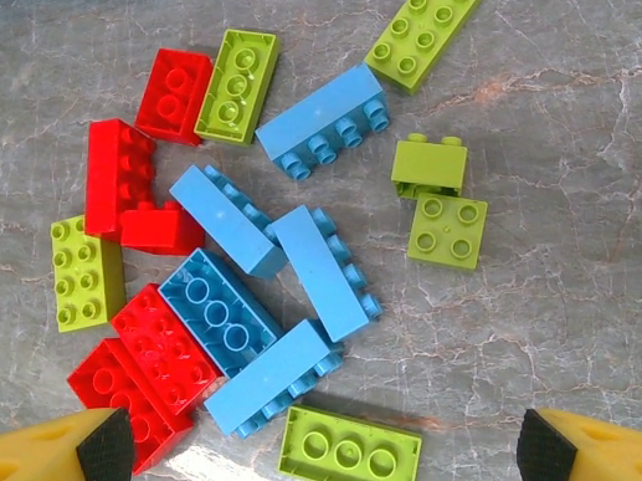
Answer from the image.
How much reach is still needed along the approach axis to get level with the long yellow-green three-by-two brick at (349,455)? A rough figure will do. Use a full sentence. Depth-wise, along the approach, the long yellow-green three-by-two brick at (349,455) lies in front of the fingers by 9 cm.
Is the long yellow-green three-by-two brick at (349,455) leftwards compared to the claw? No
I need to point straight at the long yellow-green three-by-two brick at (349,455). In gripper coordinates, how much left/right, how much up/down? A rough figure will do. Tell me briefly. You'd move 1 cm right and 12 cm down.
